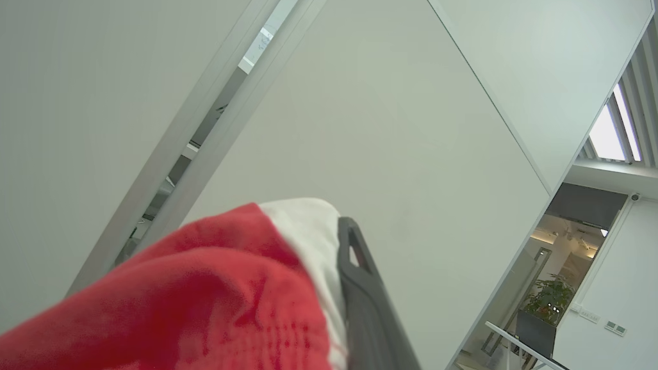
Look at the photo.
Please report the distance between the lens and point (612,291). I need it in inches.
104.3

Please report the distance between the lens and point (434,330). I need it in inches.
34.1

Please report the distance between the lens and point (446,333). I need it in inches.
35.2

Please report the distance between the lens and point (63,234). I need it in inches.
17.3

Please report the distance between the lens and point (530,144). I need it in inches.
33.1

